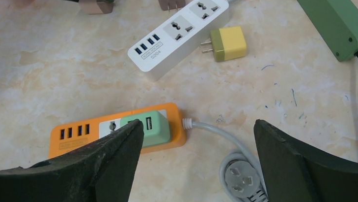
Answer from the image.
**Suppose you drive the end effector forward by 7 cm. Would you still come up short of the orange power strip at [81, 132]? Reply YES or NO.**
NO

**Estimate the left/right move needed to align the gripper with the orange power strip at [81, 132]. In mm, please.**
Left 146 mm

